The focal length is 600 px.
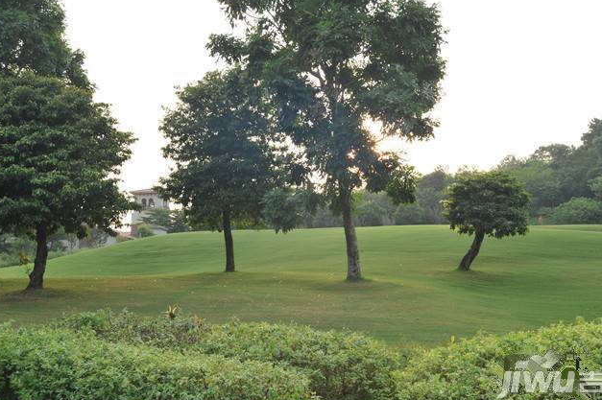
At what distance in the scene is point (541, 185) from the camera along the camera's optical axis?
71.6 meters

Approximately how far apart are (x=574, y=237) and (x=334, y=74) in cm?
2461

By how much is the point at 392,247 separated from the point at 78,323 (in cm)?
3327

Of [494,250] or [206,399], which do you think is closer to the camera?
[206,399]

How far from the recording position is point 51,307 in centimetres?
1745

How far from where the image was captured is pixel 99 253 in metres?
48.0

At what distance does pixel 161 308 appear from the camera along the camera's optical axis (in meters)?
17.5

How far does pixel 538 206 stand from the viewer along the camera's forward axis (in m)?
71.0

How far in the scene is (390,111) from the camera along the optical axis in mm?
21926

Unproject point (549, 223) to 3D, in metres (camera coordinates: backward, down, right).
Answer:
(-66.37, 2.54, 27.51)

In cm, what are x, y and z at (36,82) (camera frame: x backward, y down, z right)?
(-2077, -414, -925)

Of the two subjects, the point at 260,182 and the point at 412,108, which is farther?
the point at 260,182

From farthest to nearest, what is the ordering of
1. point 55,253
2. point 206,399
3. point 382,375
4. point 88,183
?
point 55,253
point 88,183
point 382,375
point 206,399

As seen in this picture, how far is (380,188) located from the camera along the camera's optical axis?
967 inches

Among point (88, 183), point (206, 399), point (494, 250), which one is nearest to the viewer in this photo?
point (206, 399)

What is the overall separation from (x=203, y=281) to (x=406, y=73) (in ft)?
39.4

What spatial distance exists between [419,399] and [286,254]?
121ft

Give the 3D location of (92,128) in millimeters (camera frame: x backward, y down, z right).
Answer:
(-21328, -2587, -7480)

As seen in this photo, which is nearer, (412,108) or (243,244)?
(412,108)

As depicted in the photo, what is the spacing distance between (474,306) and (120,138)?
45.8 ft

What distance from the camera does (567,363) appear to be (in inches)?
243

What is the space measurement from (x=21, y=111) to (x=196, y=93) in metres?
10.1

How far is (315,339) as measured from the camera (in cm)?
792
